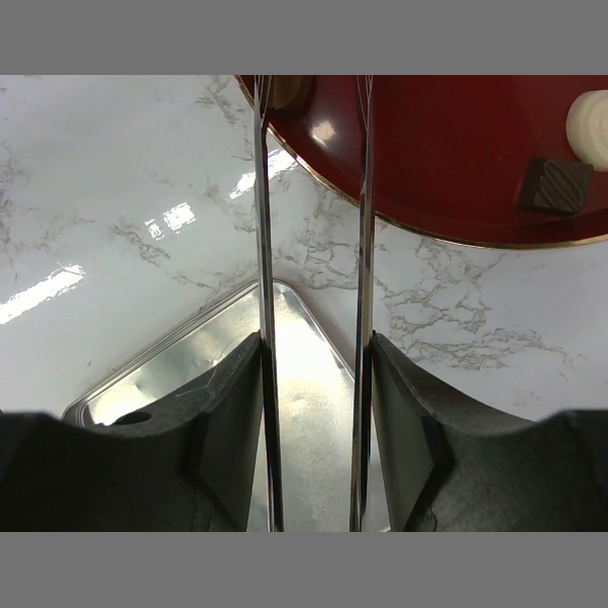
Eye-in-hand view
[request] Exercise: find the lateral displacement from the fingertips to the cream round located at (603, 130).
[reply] Right: 13.3 centimetres
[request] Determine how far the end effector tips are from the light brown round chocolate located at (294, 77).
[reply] 12.8 centimetres
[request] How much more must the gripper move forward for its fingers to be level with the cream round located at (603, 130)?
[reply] 9.1 centimetres
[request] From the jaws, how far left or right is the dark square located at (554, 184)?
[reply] Right: 11.3 centimetres
